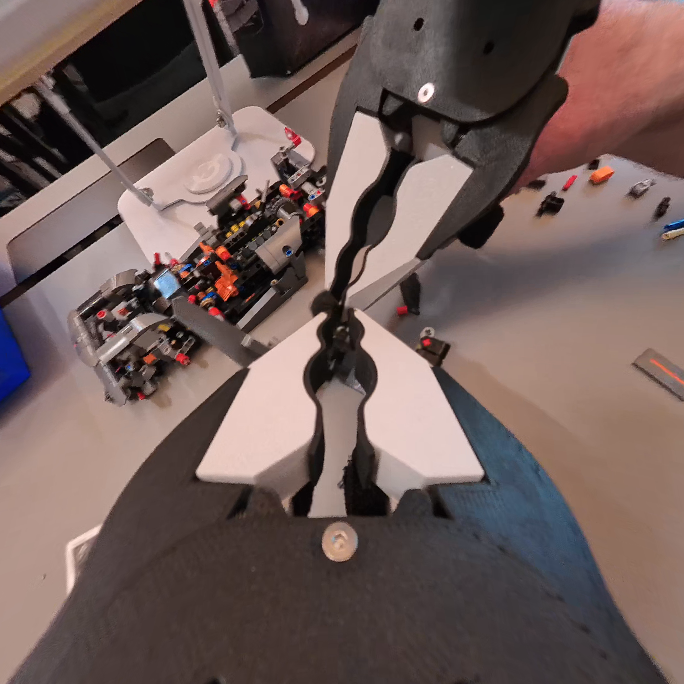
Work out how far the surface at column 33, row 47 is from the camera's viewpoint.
17.5 centimeters
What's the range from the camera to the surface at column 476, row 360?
21.2 centimeters
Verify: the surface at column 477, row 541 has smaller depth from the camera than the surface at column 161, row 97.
yes
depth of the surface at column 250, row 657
3.8 centimeters
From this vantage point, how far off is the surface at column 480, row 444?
7.0 centimeters
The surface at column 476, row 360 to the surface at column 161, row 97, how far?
112.2 centimeters
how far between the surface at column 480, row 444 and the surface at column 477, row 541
2.5 centimeters
